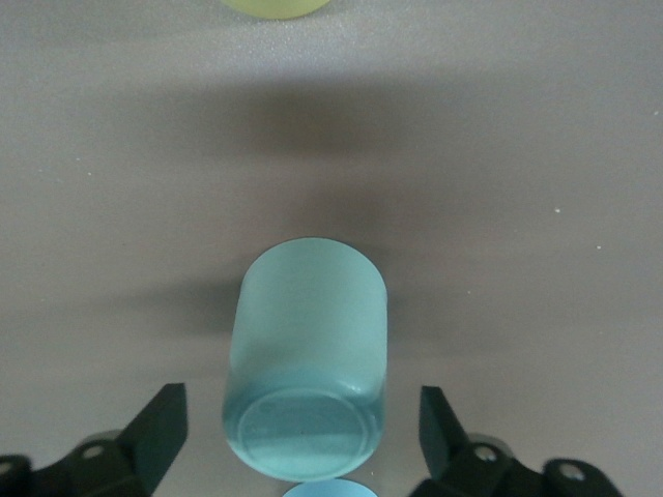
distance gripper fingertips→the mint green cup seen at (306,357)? about 42 millimetres
